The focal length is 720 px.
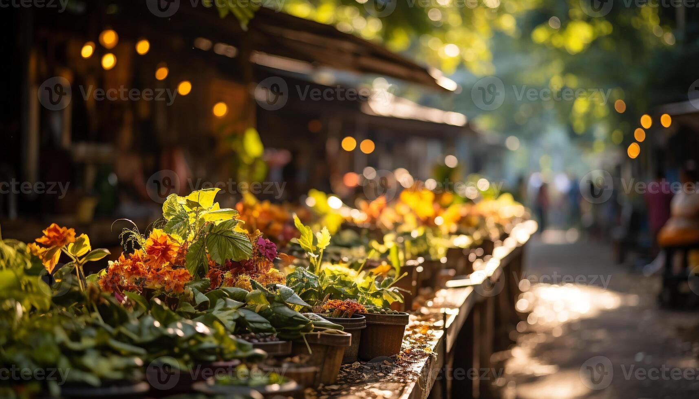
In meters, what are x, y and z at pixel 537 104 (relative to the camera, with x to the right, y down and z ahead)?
(9.08, -4.61, 34.62)

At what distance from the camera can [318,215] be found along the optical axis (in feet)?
18.9

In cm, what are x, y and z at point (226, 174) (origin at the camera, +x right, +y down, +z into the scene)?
(-150, -30, 873)

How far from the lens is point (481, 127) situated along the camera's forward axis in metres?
37.0

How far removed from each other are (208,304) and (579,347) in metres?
6.05

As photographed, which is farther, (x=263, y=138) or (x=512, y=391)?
(x=263, y=138)

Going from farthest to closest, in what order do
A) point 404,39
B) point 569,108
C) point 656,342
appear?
point 569,108
point 404,39
point 656,342

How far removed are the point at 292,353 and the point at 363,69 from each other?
6462 millimetres

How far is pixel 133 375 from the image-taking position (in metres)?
1.78

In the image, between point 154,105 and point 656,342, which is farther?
point 154,105

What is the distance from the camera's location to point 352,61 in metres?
8.05

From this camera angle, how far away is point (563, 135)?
216 ft

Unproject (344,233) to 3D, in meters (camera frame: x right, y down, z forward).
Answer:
(-0.04, 0.23, 4.86)

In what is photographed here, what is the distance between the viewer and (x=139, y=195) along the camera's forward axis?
8664 millimetres

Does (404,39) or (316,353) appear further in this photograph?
(404,39)

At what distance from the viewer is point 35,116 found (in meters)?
7.31

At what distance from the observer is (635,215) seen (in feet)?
50.9

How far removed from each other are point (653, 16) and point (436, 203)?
1254cm

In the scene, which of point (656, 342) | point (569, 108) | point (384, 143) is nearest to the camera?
point (656, 342)

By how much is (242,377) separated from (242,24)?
2.78 meters

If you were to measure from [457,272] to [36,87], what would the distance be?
4.78m

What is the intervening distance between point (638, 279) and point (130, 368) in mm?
12502

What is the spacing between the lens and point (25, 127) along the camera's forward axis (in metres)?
6.73
